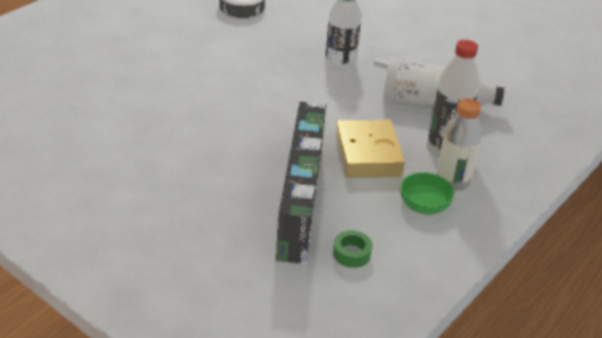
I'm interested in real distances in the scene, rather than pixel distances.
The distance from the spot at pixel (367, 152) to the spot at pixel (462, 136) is 13.9 centimetres.
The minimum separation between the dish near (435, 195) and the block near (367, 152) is 2.2 centimetres.
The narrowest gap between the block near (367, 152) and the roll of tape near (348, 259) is 12.8 centimetres.
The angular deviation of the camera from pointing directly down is 51°.
